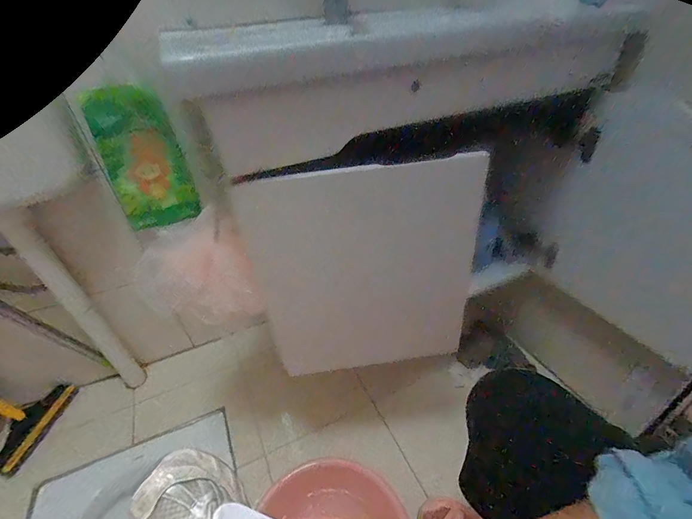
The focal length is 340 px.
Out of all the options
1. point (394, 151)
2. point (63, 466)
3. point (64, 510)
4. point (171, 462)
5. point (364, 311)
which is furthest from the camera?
point (63, 466)

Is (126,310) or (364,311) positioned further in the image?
(126,310)

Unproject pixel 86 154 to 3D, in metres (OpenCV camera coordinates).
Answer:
(-0.514, -0.207, 0.677)

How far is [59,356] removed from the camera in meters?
0.905

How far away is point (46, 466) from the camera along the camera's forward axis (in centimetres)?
83.0

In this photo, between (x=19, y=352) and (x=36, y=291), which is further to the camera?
(x=19, y=352)

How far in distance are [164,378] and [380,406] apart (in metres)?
0.611

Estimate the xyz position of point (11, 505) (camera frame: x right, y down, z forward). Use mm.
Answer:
(-752, 552, 768)

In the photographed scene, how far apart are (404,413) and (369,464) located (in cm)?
14.5

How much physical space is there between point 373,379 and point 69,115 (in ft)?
2.879

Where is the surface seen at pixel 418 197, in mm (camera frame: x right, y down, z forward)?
(102, -87, 483)

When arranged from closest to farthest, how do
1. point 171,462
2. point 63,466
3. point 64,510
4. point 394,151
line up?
point 171,462
point 394,151
point 64,510
point 63,466

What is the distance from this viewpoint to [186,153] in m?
0.664

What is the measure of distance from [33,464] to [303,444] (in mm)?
649

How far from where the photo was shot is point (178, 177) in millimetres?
699

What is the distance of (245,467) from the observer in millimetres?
780

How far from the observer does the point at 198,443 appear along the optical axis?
897 mm

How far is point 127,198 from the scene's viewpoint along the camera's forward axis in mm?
698

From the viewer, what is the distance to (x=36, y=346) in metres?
0.874

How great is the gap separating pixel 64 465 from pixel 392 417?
0.818 metres

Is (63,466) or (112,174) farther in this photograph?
(63,466)

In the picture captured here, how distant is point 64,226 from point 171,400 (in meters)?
0.527

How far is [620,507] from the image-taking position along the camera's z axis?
26.6 cm
